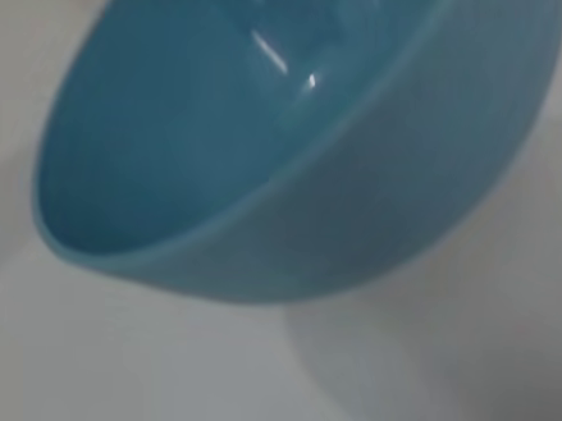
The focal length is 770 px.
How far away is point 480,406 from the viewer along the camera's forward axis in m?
0.264

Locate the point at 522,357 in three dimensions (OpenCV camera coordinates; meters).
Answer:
(0.085, 0.052, 0.271)

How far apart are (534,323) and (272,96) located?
0.408 feet

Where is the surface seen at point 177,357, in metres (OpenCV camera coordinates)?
(-0.042, 0.060, 0.311)

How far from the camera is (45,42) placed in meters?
0.494

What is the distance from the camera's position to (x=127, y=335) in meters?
0.326

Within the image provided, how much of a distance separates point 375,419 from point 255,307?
72 millimetres

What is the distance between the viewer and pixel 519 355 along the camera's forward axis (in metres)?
0.273

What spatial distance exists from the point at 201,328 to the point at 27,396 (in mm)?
77

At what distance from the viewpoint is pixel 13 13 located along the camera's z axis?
0.528m

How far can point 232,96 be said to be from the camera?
0.903ft

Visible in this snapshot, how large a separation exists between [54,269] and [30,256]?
18 mm

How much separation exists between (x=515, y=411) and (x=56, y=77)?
1.080 ft

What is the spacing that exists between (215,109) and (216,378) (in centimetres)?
10.4

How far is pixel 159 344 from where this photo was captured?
318 mm

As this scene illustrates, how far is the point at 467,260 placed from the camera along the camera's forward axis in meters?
0.305

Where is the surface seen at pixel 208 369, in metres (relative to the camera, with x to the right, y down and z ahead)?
(-0.029, 0.063, 0.303)

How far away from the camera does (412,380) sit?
27.7cm
